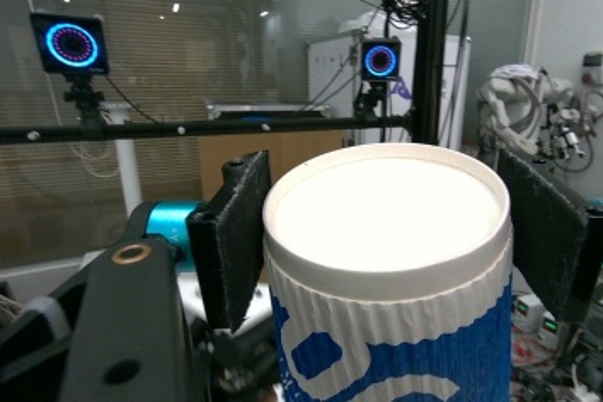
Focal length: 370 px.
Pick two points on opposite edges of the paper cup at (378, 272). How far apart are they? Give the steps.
Physical size ≈ 5.5 cm
Edges: (269, 272), (510, 272)
Size in pixels = 510 - 269 = 241 px
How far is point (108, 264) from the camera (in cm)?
6.5
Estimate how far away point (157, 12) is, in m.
2.028
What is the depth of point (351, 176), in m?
0.110
